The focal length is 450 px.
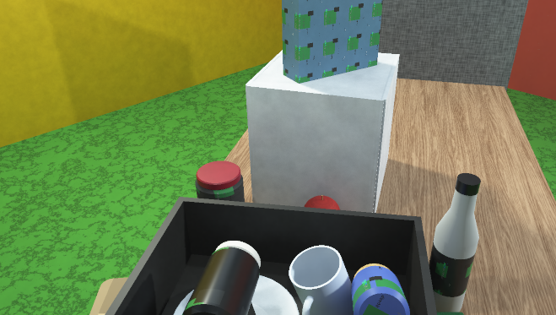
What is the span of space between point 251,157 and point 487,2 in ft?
3.233

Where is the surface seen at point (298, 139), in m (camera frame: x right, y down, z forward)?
(0.038, -0.033, 0.835)

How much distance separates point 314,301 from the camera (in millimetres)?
615

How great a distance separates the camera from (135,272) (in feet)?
2.026

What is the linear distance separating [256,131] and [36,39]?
7.239ft

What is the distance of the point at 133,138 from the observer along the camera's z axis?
267.0cm

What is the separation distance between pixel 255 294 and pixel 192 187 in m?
1.536

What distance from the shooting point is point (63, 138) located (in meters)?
2.689

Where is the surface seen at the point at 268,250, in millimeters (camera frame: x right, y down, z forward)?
(-16, 160, 779)

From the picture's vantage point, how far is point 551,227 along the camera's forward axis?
853 millimetres

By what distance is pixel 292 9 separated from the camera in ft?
2.515

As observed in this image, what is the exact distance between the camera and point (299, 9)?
750 millimetres

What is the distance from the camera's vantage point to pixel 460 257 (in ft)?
2.047

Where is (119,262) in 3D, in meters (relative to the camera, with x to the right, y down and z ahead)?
(-0.616, 0.406, 1.775)

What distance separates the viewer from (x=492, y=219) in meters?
0.880

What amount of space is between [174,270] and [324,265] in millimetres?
247

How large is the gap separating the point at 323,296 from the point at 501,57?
1.190 m

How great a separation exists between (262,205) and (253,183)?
0.611ft
